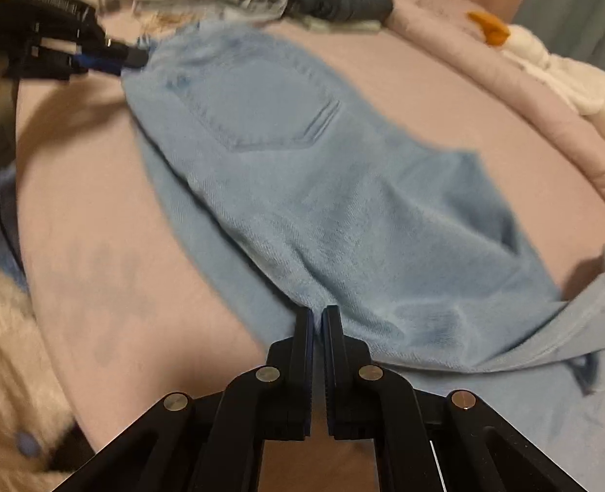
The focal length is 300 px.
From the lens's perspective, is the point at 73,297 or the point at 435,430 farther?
the point at 73,297

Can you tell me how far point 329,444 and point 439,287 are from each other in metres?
0.111

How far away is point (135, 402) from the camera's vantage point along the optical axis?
4.81 inches

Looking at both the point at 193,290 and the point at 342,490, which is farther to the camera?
the point at 193,290

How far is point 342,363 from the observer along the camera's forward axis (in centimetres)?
8.6

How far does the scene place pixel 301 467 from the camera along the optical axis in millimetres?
119

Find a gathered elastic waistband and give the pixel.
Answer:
[319,196]

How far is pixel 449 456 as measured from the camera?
0.054 m

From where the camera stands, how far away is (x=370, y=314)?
0.487 ft

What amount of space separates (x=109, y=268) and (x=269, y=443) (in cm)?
13.4

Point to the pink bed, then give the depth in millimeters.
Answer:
[100, 294], 147 millimeters

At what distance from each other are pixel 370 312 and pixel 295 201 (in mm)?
82

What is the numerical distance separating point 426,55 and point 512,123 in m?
0.198

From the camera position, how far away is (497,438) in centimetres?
5.0

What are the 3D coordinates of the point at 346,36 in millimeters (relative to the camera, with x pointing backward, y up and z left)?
(-388, 330, -66)

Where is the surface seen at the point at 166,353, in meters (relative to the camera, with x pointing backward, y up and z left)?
(-0.139, -0.057, 0.072)

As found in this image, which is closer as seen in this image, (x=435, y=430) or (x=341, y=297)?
(x=435, y=430)

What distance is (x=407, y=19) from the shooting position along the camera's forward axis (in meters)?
0.396

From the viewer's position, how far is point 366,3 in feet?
1.094
